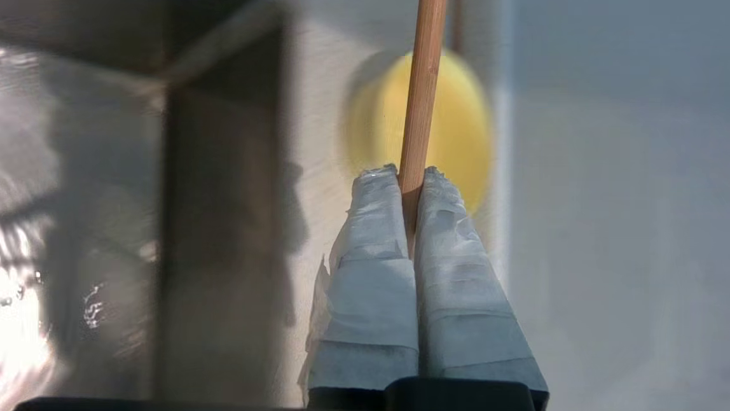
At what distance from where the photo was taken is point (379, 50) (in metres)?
0.311

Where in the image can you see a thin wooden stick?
(423,89)

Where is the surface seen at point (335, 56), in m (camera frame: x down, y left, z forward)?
(-0.104, 0.021, 0.284)

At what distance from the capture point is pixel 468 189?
1.088 ft

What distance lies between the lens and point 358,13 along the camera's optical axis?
0.988 ft

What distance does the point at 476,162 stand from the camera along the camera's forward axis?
0.331m

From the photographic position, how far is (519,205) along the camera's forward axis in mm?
396

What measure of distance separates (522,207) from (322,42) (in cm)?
24.4

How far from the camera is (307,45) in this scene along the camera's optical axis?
0.890ft

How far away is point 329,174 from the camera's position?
0.281m

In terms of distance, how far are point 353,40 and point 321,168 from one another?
98 millimetres

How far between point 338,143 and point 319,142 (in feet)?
0.048

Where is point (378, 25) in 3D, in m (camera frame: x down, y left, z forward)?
(-0.139, -0.010, 0.313)

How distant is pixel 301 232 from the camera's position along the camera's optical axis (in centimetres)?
27.4

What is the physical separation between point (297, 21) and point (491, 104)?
207 millimetres

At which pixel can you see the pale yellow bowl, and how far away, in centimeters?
(460, 121), 32.9 centimeters
